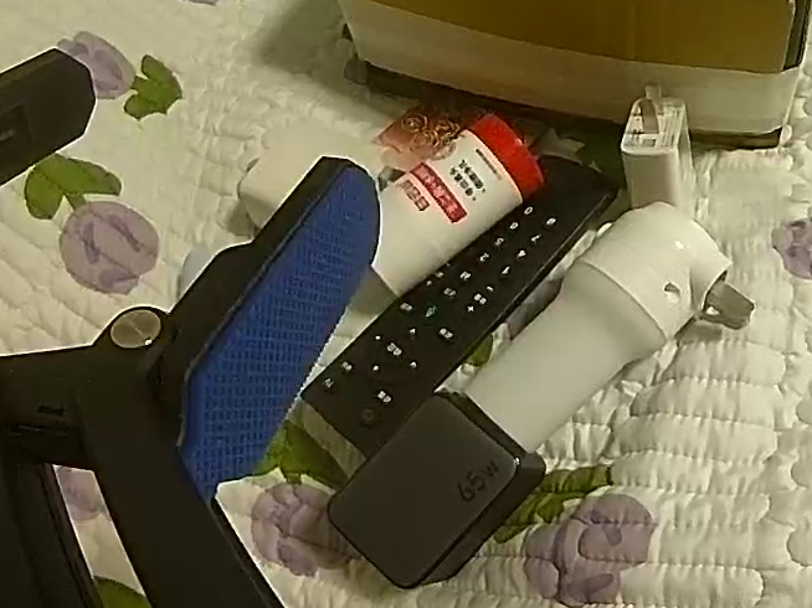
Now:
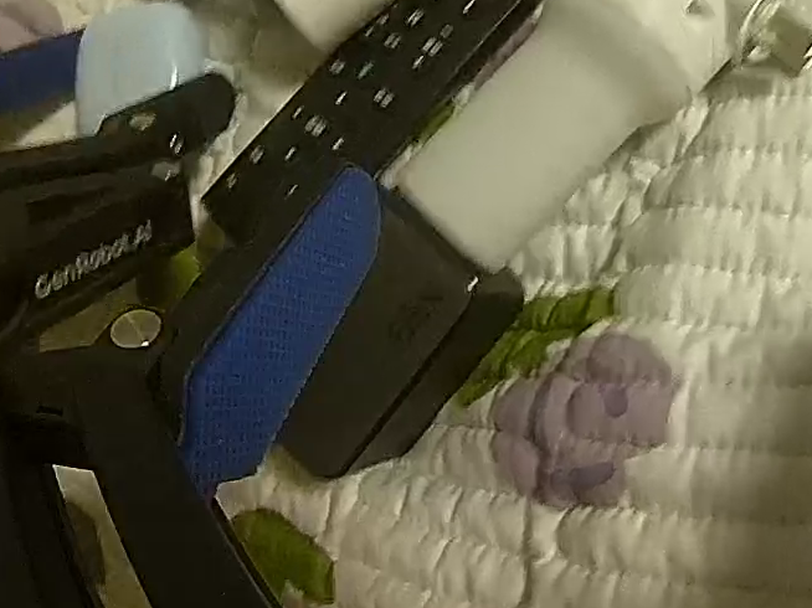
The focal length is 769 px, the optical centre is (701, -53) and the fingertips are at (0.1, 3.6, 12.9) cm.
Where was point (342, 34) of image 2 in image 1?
[409, 283]
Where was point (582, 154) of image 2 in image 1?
[589, 379]
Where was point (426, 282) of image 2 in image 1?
[485, 459]
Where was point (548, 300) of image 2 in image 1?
[562, 473]
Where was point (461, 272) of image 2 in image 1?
[508, 452]
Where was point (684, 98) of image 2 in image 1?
[660, 342]
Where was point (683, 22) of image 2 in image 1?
[661, 296]
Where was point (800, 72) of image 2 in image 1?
[741, 326]
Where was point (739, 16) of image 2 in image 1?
[699, 292]
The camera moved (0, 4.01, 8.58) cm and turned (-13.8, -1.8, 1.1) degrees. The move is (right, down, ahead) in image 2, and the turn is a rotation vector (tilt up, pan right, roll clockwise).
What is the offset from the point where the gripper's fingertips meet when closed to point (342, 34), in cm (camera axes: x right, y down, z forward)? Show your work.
Match in image 1: (409, 283)
Lens distortion: too large to triangulate
Estimated depth ~ 18.9 cm
Right of the camera ~ -9.6 cm
Down from the camera ~ 2.3 cm
From the fingertips = (right, down, depth) - fingertips = (-9.6, 2.3, 18.9) - (0.1, 3.6, 12.9) = (-9.7, -1.3, 6.0) cm
Would the fingertips close on that exact spot? no
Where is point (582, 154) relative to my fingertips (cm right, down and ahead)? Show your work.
Match in image 1: (589, 379)
Lens distortion: too large to triangulate
Estimated depth ~ 16.4 cm
Right of the camera ~ -2.6 cm
Down from the camera ~ 4.6 cm
From the fingertips = (right, down, depth) - fingertips = (-2.6, 4.6, 16.4) - (0.1, 3.6, 12.9) = (-2.7, 1.0, 3.5) cm
Would the fingertips close on that exact spot? no
